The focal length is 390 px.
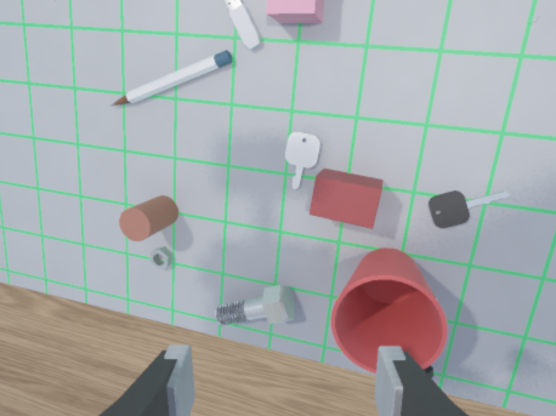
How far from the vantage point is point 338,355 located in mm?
374

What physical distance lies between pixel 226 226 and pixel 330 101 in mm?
149

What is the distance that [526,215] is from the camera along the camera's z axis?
29.9 cm

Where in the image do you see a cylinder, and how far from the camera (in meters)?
(148, 217), 0.336 meters

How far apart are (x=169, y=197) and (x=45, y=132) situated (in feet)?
0.486

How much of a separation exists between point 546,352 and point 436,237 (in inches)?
5.17

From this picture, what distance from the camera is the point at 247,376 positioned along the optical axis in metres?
1.366

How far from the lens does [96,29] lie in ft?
1.168

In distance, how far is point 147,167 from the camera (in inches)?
14.89

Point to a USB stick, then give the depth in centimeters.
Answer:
[242, 21], 31.2 centimeters

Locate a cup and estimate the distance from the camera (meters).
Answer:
(389, 311), 0.333 meters

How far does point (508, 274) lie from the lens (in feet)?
1.028

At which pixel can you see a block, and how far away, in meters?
(346, 198), 0.291 meters

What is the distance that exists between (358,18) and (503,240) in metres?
0.206

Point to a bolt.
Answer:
(266, 306)

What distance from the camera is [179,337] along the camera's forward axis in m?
1.403

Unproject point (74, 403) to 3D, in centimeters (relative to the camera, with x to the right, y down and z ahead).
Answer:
(-84.5, 81.3, 164.0)

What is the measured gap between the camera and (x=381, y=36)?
295 mm

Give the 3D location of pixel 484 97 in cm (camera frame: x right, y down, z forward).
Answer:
(15.3, -8.1, 28.6)

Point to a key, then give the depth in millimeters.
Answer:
(301,153), 330 millimeters
